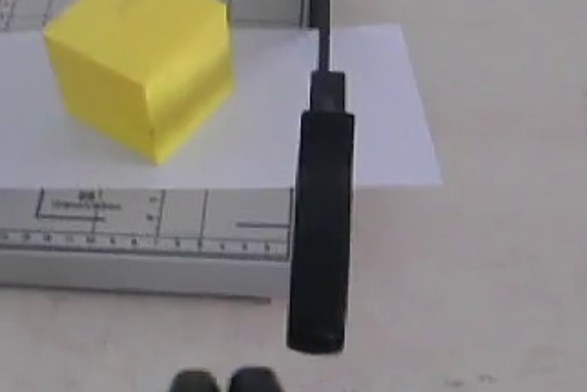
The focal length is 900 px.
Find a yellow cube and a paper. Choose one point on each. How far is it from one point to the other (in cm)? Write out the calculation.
Yellow cube: pixel (141, 50), depth ≈ 39.1 cm
Paper: pixel (15, 139), depth ≈ 44.6 cm
Gap across the image ≈ 7.6 cm
Depth gap = 44.6 - 39.1 = 5.5 cm
Distance = sqrt(gap across the image^2 + depth gap^2) = sqrt(7.6^2 + 5.5^2) = 9.4 cm
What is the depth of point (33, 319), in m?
0.429
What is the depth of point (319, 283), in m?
0.277
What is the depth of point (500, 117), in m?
0.476
